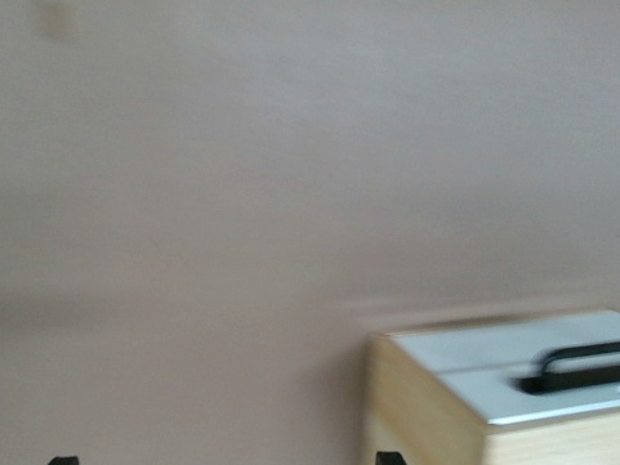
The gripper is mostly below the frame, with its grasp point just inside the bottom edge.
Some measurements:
Operator: Identify whether the handle is left or right of the gripper in the image.
Robot: right
Operator: Forward gap along the gripper's pointing direction between gripper tips and the handle? No need to be exact.
Robot: about 0.27 m
